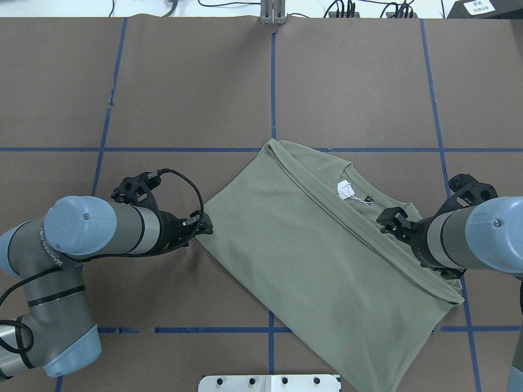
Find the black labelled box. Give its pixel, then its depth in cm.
(473, 9), 110.0 cm
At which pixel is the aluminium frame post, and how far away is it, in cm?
(272, 12), 99.1 cm
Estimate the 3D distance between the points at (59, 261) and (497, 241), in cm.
54.3
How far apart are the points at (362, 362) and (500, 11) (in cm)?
105.7
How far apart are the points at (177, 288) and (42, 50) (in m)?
0.729
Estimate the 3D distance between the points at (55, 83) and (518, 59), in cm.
119.3
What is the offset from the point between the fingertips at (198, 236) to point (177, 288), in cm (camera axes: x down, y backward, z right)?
10.9, 0.6, -4.0
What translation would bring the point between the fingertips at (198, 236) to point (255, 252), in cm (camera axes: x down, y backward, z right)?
3.6, -0.3, 11.9
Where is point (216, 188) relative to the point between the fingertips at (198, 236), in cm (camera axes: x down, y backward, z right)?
-10.1, -7.1, 2.5
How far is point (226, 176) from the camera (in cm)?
87.5
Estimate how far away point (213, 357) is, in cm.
73.7
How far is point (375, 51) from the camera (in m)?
1.007
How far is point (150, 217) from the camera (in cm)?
59.3
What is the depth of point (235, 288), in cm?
78.7
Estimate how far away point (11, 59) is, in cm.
98.2
